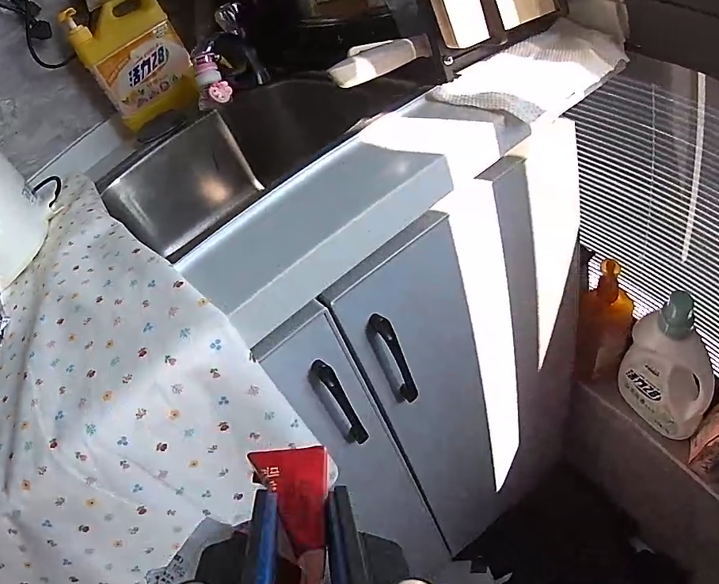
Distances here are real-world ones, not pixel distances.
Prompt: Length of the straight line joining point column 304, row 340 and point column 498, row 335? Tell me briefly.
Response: Close to 266 mm.

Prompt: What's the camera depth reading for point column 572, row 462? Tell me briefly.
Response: Approximately 939 mm.

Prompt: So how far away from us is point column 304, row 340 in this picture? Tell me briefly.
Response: About 370 mm.

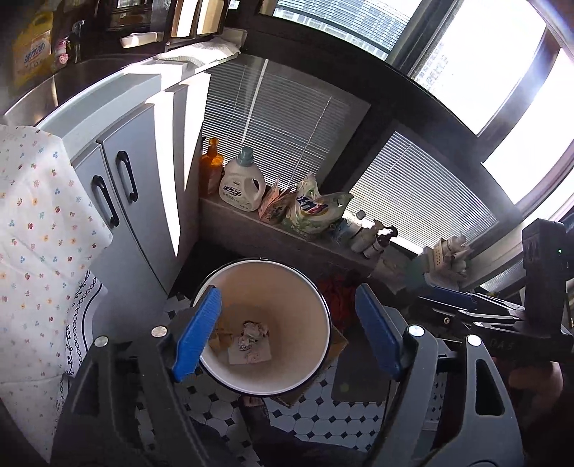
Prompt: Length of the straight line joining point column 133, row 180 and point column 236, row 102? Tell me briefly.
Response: Close to 449 mm.

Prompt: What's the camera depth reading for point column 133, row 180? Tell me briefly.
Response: Approximately 315 mm.

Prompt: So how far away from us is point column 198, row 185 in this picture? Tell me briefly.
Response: About 732 mm.

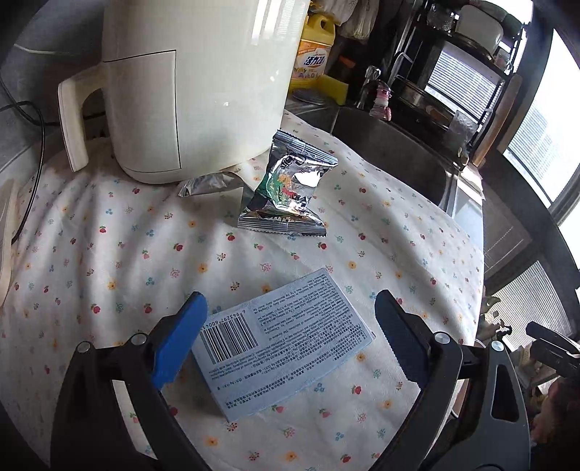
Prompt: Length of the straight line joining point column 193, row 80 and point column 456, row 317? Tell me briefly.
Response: Close to 315 mm.

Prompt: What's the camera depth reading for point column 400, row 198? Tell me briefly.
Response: Approximately 252 mm.

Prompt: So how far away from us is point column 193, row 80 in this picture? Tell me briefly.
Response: About 127 mm.

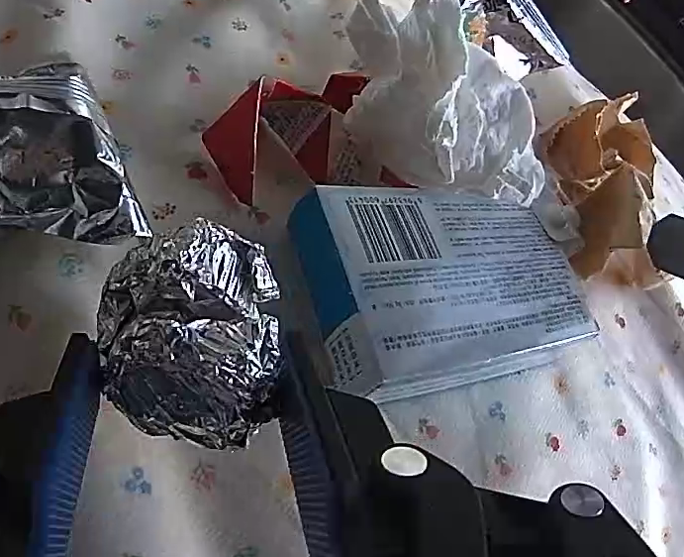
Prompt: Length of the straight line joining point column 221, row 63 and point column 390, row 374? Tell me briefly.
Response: Close to 135 mm.

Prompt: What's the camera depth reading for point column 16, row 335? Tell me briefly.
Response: Approximately 131 mm.

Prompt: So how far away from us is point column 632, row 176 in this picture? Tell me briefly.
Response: About 223 mm.

